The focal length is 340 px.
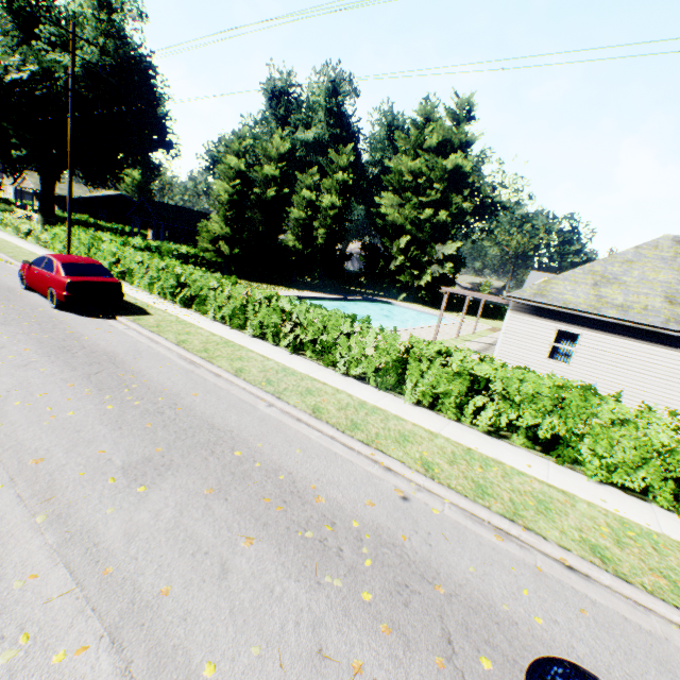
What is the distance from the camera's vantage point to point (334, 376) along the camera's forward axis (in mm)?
10188

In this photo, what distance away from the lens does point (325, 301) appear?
102ft

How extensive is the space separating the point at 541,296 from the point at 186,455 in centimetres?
1581

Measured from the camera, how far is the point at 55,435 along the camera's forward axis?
5250 millimetres

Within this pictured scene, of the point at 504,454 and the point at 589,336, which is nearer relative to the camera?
the point at 504,454

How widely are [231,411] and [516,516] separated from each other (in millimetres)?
5523

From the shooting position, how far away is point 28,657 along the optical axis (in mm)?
2658

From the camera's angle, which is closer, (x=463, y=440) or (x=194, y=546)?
(x=194, y=546)

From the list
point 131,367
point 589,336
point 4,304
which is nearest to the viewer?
point 131,367

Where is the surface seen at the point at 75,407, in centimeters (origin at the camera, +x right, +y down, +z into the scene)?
(-472, 121, 608)

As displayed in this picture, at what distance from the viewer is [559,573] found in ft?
15.2

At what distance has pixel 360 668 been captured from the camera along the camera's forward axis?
9.96ft

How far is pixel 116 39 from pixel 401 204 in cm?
3247

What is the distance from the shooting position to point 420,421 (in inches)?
327

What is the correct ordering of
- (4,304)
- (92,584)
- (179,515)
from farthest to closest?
(4,304)
(179,515)
(92,584)

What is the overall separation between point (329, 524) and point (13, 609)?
3.18m

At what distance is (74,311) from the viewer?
11.6 m

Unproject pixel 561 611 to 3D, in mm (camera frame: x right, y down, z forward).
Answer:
(2637, 3231, 4047)

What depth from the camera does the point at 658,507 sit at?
21.7ft

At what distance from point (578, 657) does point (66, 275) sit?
14.8 meters

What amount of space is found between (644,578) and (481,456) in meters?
2.89

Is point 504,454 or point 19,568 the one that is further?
point 504,454

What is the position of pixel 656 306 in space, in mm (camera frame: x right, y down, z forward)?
(12856, -1361, 13828)
